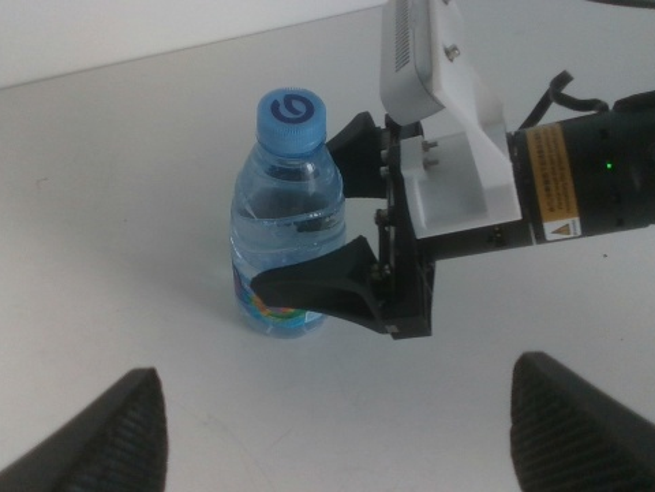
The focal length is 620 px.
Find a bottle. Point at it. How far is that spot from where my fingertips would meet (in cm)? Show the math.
Where the fingertips would meet: pixel (352, 398), depth ≈ 11.9 cm
Bottle: pixel (288, 205), depth ≈ 29.9 cm
Forward = object depth − fingertip depth = 29.9 − 11.9 = 18.0 cm
Right of the fingertips ≈ -2.5 cm
Down from the fingertips ≈ -5.0 cm
Distance = √(forward² + right² + down²) = √(18.0² + (-2.5)² + (-5.0)²) = 18.8 cm
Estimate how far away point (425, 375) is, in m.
0.374
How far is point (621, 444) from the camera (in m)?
0.082
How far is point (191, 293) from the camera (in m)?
0.400
